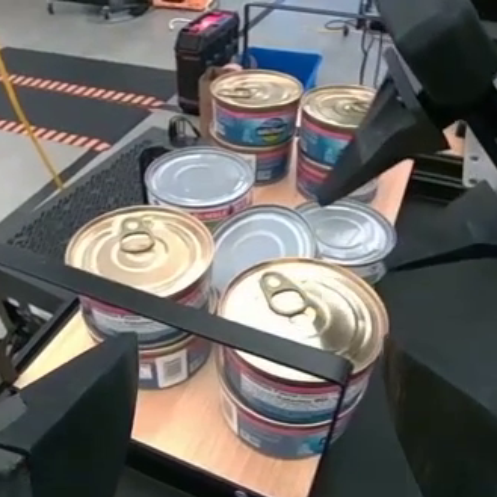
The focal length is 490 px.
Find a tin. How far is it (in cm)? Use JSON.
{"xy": [201, 175], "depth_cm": 38.7}
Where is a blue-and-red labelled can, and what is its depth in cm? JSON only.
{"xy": [284, 440], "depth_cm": 25.9}
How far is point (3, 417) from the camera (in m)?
0.067
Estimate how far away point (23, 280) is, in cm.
86.1
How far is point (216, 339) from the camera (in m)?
0.176
